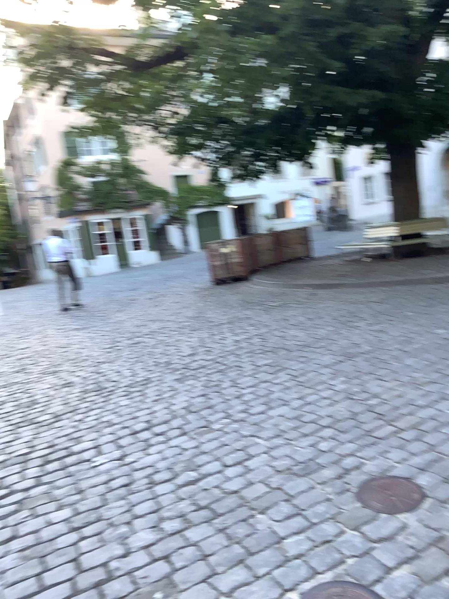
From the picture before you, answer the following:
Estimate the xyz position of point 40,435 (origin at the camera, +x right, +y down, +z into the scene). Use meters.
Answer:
(-1.32, 1.02, 3.56)

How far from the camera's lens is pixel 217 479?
261 cm

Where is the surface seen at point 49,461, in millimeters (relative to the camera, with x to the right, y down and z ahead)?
(-1099, 1059, 3121)

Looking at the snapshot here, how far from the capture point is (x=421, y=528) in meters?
2.00

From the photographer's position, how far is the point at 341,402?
11.2 ft

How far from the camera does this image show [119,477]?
9.15ft

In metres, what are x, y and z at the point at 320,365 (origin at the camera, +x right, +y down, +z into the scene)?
(0.84, 0.62, 4.28)

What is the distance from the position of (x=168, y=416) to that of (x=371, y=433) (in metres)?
1.44

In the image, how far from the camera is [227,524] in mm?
2205

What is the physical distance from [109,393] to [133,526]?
210 centimetres

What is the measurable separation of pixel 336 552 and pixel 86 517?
1230 millimetres

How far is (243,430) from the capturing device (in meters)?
3.17

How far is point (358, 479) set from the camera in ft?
7.92

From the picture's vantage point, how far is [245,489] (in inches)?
97.3

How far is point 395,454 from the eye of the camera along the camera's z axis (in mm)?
2623

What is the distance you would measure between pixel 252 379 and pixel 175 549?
2139 millimetres
